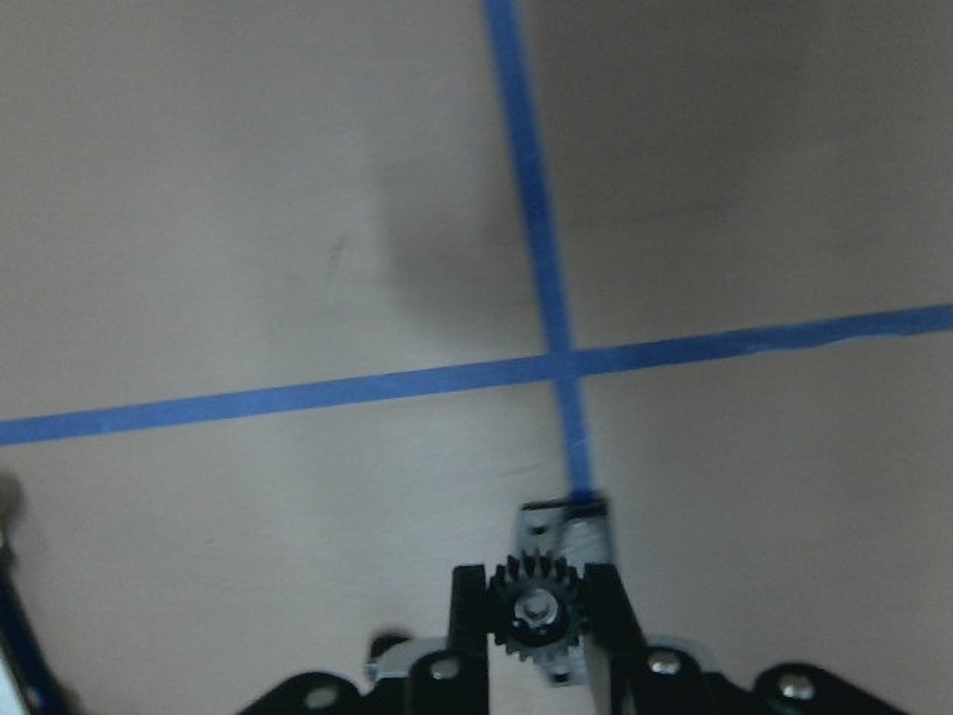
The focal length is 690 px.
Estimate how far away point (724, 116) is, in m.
0.221
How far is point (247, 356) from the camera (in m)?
0.248
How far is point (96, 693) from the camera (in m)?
0.300
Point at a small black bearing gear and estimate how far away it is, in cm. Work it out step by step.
Position in the image: (538, 581)
Endpoints: (493, 611), (581, 604)
Size in the image = √((581 - 493)² + (611 - 604)²) = 88 px
Physical size ≈ 1.8 cm
Distance from the camera = focal length · physical size / size in the image = 690 · 1.8 / 88 = 14.1 cm
